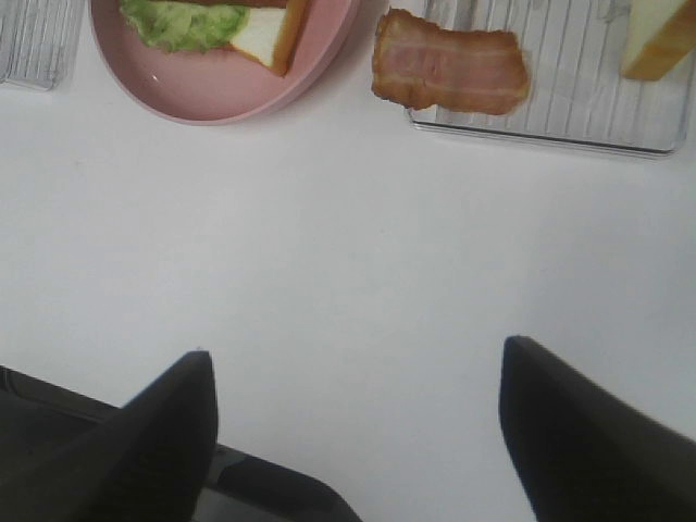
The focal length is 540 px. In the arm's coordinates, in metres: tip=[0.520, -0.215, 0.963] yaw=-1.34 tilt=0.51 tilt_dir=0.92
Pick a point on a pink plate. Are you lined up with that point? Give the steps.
Pink plate: at (215, 87)
Where the gripper would land: (460, 302)
Gap right in the picture ≈ -0.163 m
Gap up in the picture ≈ 0.141 m
Picture right, in the arm's axes = (cos(yaw), sin(yaw)) = (cos(-1.34), sin(-1.34)) = (0.229, -0.973)
Picture up, in the arm's axes = (-sin(yaw), cos(yaw)) = (0.973, 0.229)
Move = gap right * picture right + gap up * picture up = -0.163 * (0.229, -0.973) + 0.141 * (0.973, 0.229) = (0.100, 0.191) m
New position = tip + move = (0.520, -0.215) + (0.100, 0.191) = (0.620, -0.024) m
Distance to move = sqrt(0.100^2 + 0.191^2) = 0.216 m
Lined up (within 0.02 m)? 0.216 >= 0.02, so no
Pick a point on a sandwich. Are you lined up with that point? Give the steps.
Sandwich: at (259, 29)
Where the gripper would land: (460, 302)
Gap right in the picture ≈ -0.122 m
Gap up in the picture ≈ 0.168 m
Picture right, in the arm's axes = (cos(yaw), sin(yaw)) = (cos(-1.34), sin(-1.34)) = (0.229, -0.973)
Picture up, in the arm's axes = (-sin(yaw), cos(yaw)) = (0.973, 0.229)
Move = gap right * picture right + gap up * picture up = -0.122 * (0.229, -0.973) + 0.168 * (0.973, 0.229) = (0.136, 0.157) m
New position = tip + move = (0.520, -0.215) + (0.136, 0.157) = (0.656, -0.058) m
Distance to move = sqrt(0.136^2 + 0.157^2) = 0.208 m
Lined up (within 0.02 m)? 0.208 >= 0.02, so no
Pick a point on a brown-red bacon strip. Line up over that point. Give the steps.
Brown-red bacon strip: at (426, 65)
Where the gripper would land: (460, 302)
Gap right in the picture ≈ -0.011 m
Gap up in the picture ≈ 0.125 m
Picture right, in the arm's axes = (cos(yaw), sin(yaw)) = (cos(-1.34), sin(-1.34)) = (0.229, -0.973)
Picture up, in the arm's axes = (-sin(yaw), cos(yaw)) = (0.973, 0.229)
Move = gap right * picture right + gap up * picture up = -0.011 * (0.229, -0.973) + 0.125 * (0.973, 0.229) = (0.119, 0.039) m
New position = tip + move = (0.520, -0.215) + (0.119, 0.039) = (0.639, -0.176) m
Distance to move = sqrt(0.119^2 + 0.039^2) = 0.125 m
Lined up before moving (within 0.02 m)? 0.125 >= 0.02, so no
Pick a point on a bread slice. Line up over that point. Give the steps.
Bread slice: at (663, 24)
Where the gripper would land: (460, 302)
Gap right in the picture ≈ 0.092 m
Gap up in the picture ≈ 0.126 m
Picture right, in the arm's axes = (cos(yaw), sin(yaw)) = (cos(-1.34), sin(-1.34)) = (0.229, -0.973)
Picture up, in the arm's axes = (-sin(yaw), cos(yaw)) = (0.973, 0.229)
Move = gap right * picture right + gap up * picture up = 0.092 * (0.229, -0.973) + 0.126 * (0.973, 0.229) = (0.144, -0.061) m
New position = tip + move = (0.520, -0.215) + (0.144, -0.061) = (0.664, -0.276) m
Distance to move = sqrt(0.144^2 + (-0.061)^2) = 0.156 m
Lined up before moving (within 0.02 m)? 0.156 >= 0.02, so no
